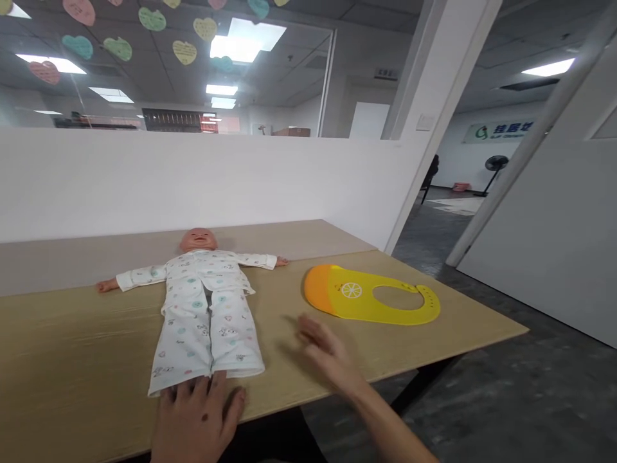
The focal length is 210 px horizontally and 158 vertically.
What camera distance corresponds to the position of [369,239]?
4.745 ft

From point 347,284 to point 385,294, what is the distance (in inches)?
3.54

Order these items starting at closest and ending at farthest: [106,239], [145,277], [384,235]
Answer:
[145,277] < [106,239] < [384,235]

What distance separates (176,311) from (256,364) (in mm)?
190

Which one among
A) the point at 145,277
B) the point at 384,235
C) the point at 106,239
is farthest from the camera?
the point at 384,235

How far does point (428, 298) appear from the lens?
58.4 centimetres

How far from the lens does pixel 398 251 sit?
234.6 centimetres

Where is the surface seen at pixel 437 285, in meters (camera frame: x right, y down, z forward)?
(0.330, 0.191, 0.653)

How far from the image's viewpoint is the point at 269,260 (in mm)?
616

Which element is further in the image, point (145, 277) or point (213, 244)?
point (213, 244)

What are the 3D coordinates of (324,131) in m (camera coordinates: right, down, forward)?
(0.150, -1.409, 2.291)

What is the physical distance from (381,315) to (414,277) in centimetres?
23.1

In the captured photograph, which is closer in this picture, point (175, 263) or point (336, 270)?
point (175, 263)

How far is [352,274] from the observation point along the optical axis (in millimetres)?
641

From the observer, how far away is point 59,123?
2879 mm

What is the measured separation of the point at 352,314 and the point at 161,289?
0.457 m

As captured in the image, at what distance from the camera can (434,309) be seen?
544mm

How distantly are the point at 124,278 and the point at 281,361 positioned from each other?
0.446 meters

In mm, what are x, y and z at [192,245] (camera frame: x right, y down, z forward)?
(-339, 55, 562)

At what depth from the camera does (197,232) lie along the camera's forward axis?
0.606 meters

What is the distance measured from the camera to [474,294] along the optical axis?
184.6 centimetres

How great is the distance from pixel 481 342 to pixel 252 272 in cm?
50.0
